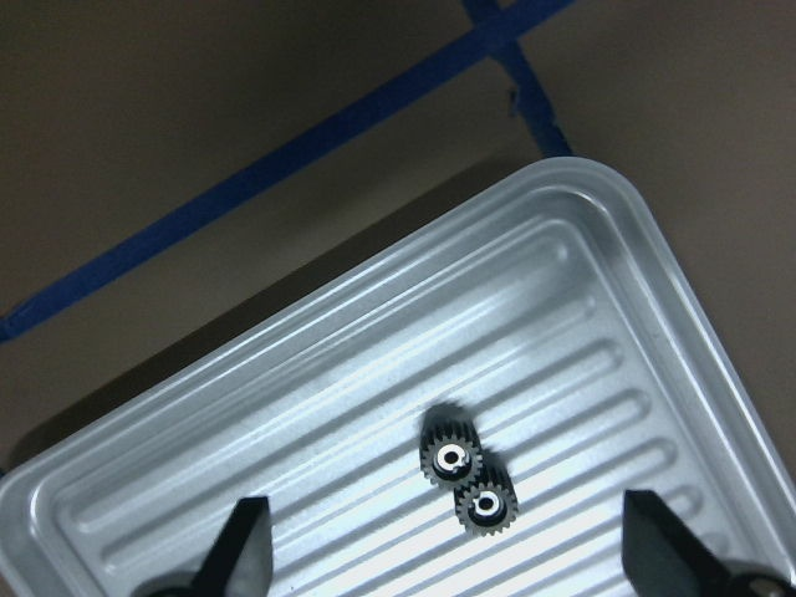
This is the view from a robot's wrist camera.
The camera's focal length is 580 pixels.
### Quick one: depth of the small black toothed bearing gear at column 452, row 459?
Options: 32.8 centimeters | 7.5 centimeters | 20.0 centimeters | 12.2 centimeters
20.0 centimeters

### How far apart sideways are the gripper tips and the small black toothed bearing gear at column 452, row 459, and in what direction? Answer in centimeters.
Right 0.6 centimeters.

